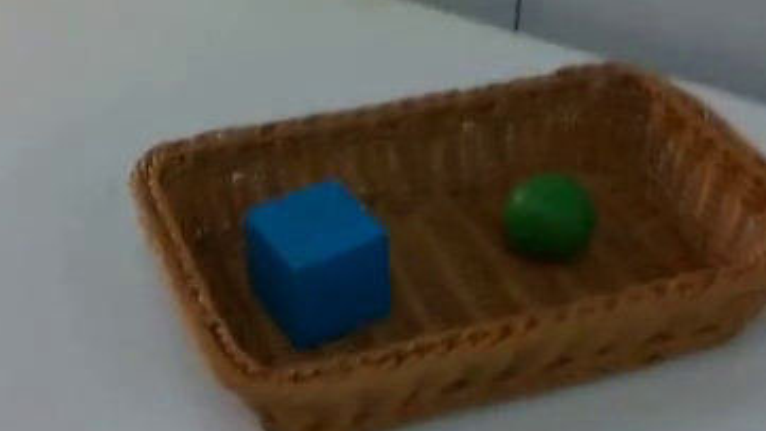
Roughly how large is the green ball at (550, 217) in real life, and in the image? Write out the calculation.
True size: about 4.4 cm
Endpoints: (503, 217), (595, 217)
Apparent size = 595 - 503 = 92 px
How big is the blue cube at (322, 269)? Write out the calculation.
True size: about 7.0 cm
Endpoints: (296, 191), (344, 334)
Apparent size = sqrt((344 - 296)^2 + (334 - 191)^2) = 151 px
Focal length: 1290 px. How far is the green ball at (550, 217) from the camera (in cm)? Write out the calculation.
Distance from the camera = focal length * true size / apparent size = 1290 * 4.4 / 92 = 61.7 cm
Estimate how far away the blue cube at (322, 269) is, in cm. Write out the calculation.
Distance from the camera = focal length * true size / apparent size = 1290 * 7.0 / 151 = 59.8 cm
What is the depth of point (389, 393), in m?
0.54
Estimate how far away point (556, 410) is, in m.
0.59
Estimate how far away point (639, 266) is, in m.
0.64
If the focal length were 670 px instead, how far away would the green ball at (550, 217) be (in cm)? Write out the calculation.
Distance from the camera = focal length * true size / apparent size = 670 * 4.4 / 92 = 32.0 cm
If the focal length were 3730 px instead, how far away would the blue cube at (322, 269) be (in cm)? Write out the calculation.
Distance from the camera = focal length * true size / apparent size = 3730 * 7.0 / 151 = 172.9 cm
